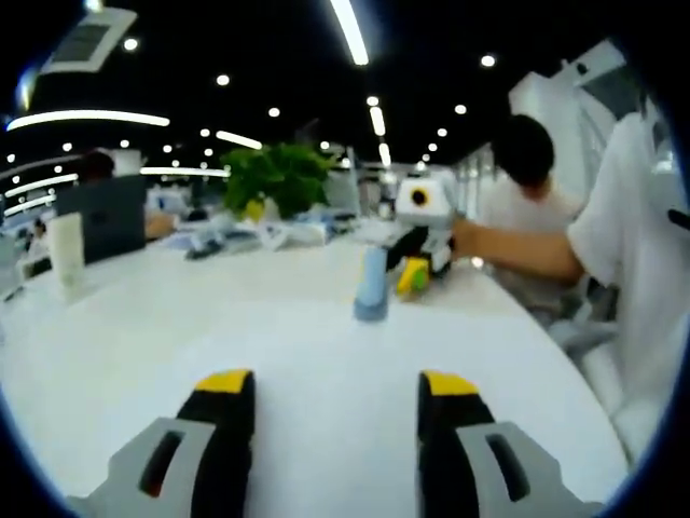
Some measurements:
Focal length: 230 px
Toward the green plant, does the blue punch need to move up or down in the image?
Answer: up
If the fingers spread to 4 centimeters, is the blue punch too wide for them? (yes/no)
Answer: no
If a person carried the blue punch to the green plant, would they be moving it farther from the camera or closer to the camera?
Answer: farther
